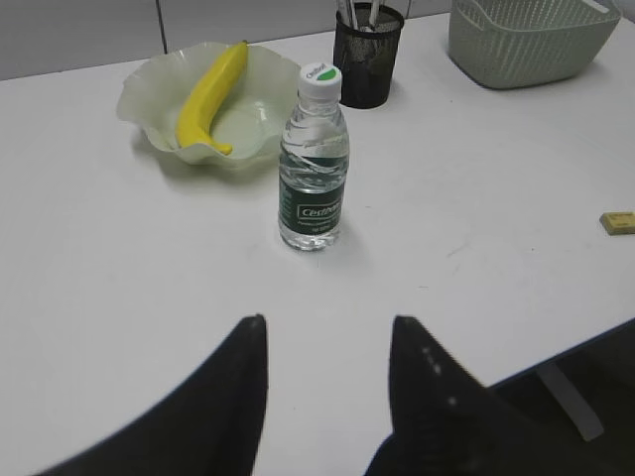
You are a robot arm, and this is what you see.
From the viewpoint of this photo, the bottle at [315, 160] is 38cm away.
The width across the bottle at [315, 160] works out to 6cm.
